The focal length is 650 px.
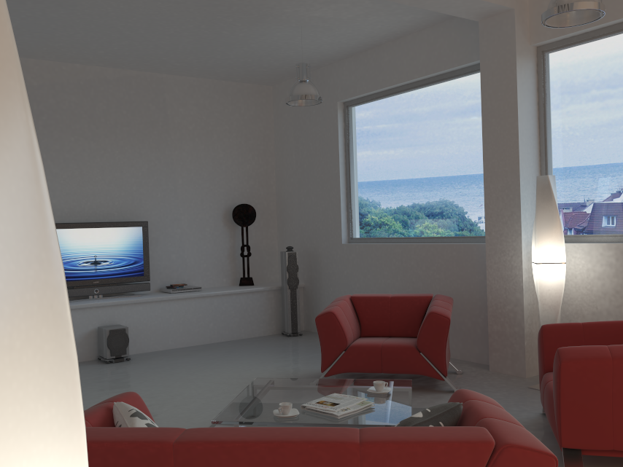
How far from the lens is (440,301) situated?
19.3 ft

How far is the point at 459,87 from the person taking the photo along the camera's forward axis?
22.3 feet

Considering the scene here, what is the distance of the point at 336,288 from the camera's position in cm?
835

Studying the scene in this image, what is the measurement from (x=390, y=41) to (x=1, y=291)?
24.1 feet

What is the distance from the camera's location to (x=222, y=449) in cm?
203

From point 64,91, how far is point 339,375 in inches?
185

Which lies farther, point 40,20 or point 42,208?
point 40,20

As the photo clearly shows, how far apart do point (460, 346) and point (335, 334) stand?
5.77ft

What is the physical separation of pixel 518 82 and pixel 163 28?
11.5 ft

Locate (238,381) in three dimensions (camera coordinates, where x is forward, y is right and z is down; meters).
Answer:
(6.02, -0.69, 1.38)

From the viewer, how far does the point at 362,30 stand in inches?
272

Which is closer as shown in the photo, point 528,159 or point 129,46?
point 528,159

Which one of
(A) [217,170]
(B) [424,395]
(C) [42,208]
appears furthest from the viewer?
(A) [217,170]

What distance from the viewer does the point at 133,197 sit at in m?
8.16

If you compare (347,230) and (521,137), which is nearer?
(521,137)

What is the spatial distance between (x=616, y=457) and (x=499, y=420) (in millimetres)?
2027

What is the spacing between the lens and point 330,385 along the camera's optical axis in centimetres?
455

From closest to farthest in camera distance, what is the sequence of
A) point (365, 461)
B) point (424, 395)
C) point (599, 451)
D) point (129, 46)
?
point (365, 461) → point (599, 451) → point (424, 395) → point (129, 46)

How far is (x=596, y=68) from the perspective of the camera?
18.3 ft

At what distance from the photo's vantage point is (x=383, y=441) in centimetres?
201

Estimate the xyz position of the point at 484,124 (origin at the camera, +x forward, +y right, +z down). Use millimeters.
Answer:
(6138, 1624, -1020)

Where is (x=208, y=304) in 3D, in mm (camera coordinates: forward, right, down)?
(8097, -1300, 900)

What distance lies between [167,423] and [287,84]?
222 inches
